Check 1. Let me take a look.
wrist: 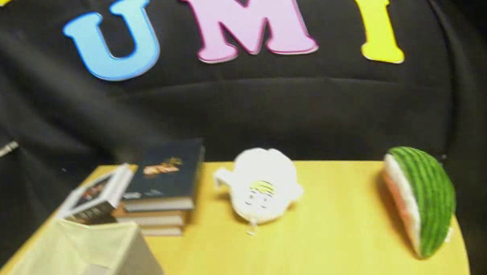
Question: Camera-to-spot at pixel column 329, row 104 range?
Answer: About 82.2 centimeters

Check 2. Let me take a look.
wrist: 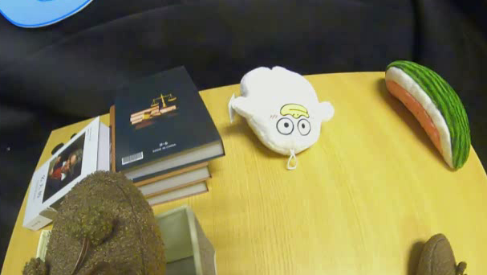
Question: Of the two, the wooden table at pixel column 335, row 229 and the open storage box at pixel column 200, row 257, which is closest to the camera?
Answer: The open storage box

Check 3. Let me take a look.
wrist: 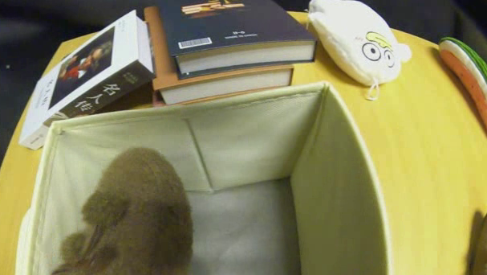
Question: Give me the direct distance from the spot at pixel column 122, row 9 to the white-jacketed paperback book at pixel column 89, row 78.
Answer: About 37.5 centimeters

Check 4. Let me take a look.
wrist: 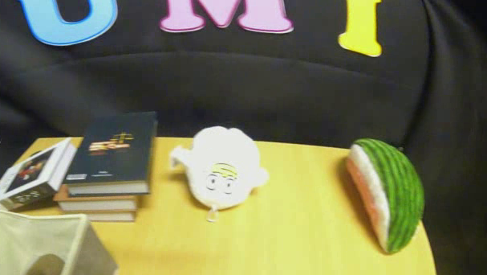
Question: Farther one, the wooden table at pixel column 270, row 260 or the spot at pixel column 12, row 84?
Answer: The spot at pixel column 12, row 84

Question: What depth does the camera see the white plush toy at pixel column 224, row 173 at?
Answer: About 48.7 centimeters

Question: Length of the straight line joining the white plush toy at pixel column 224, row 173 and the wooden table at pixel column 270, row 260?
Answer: About 20.2 centimeters

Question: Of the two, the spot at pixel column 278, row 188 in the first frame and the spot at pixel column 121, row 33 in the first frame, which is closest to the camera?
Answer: The spot at pixel column 278, row 188 in the first frame

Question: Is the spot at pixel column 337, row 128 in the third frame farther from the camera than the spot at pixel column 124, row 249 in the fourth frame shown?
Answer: No

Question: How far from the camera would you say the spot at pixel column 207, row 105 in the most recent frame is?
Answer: About 78.8 centimeters

